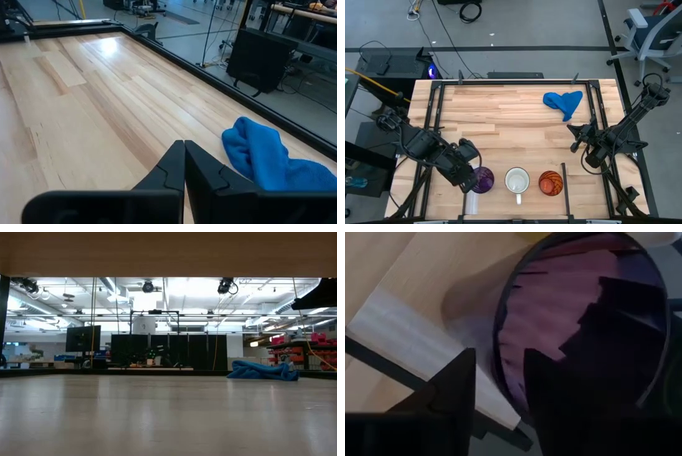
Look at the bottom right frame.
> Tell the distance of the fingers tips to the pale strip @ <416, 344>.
about 0.153 metres
